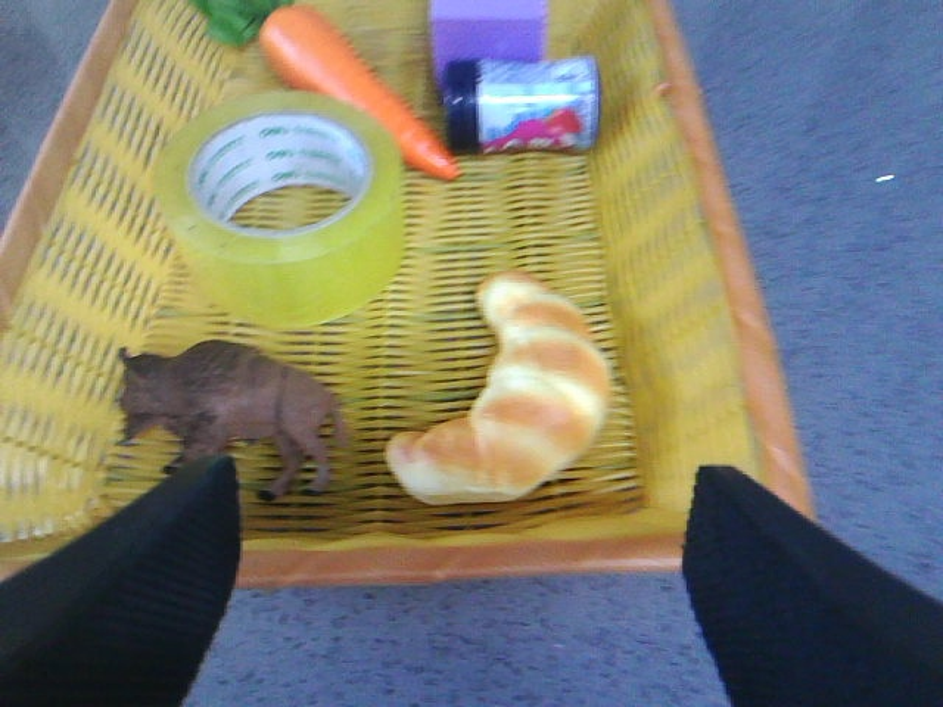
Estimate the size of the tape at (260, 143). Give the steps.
Real size ≈ 12.2 cm
Opposite edges: (246, 96), (335, 318)
Size in pixels = √((335 - 246)² + (318 - 96)²) = 239 px
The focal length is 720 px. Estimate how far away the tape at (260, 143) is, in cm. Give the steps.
Depth = focal length × real size / size in pixels = 720 × 12.2 / 239 = 36.8 cm
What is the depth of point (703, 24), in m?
0.485
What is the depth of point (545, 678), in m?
0.269
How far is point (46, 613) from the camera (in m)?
0.069
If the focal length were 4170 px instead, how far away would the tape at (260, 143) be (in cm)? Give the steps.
Depth = focal length × real size / size in pixels = 4170 × 12.2 / 239 = 212.9 cm
